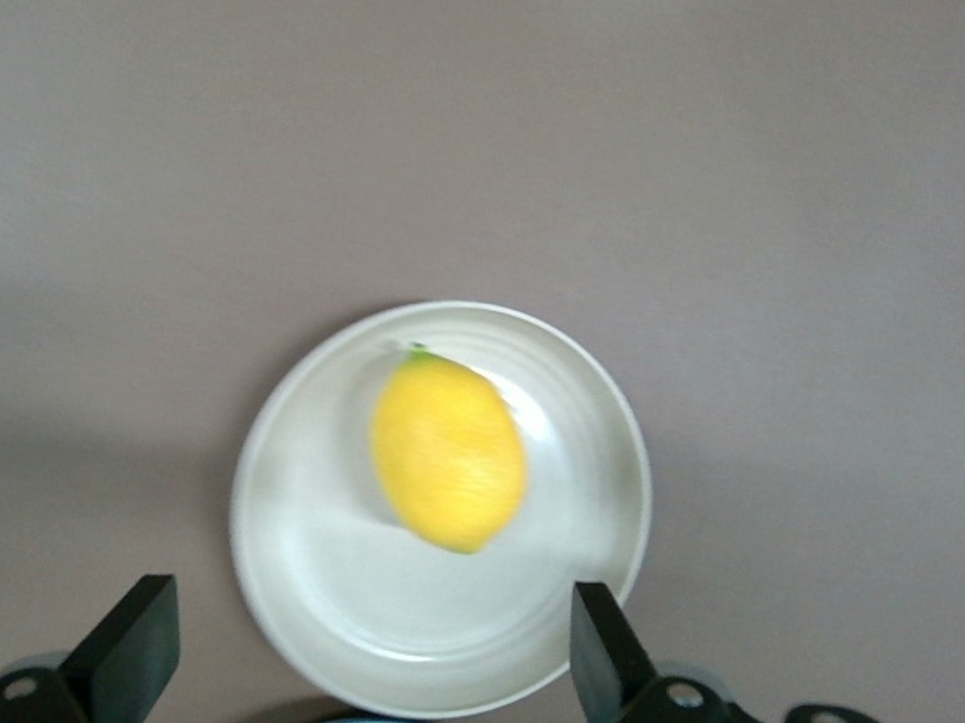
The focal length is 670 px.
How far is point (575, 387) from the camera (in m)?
0.309
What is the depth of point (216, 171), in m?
0.294
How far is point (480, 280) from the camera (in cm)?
31.6
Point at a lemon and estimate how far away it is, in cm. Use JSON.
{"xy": [444, 437], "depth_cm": 25.7}
